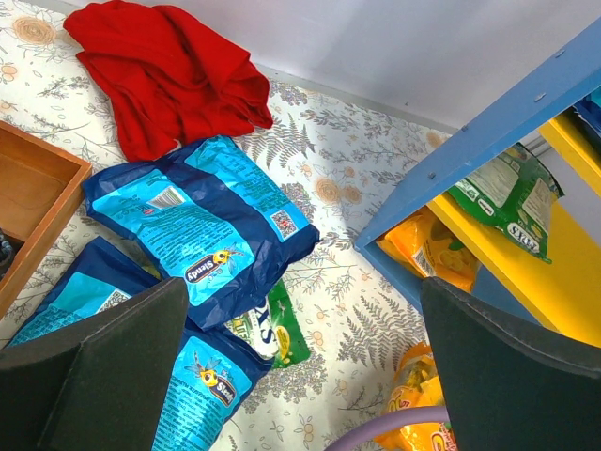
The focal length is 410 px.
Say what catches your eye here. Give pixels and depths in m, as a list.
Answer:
- loose green bag (273, 329): 0.416 m

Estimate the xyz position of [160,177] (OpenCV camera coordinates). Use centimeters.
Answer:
(-14.3, -4.9, 41.5)

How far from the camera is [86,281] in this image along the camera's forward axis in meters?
0.338

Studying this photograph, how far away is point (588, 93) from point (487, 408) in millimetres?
295

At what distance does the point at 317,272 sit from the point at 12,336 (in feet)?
0.992

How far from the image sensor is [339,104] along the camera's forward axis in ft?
2.128

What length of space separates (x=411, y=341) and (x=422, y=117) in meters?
0.430

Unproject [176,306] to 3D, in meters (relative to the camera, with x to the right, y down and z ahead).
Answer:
(-0.041, 0.027, 0.135)

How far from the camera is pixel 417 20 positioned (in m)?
0.571

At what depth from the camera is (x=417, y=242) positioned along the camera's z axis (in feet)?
1.580

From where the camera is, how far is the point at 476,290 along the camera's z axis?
23.26 inches

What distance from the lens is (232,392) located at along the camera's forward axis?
1.112ft

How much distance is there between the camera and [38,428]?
67mm

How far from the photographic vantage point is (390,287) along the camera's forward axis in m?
0.531

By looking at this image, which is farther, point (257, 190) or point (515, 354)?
point (257, 190)

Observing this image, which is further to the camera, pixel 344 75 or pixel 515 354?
pixel 344 75

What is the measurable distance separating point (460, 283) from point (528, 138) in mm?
544

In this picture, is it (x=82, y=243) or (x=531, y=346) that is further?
(x=82, y=243)
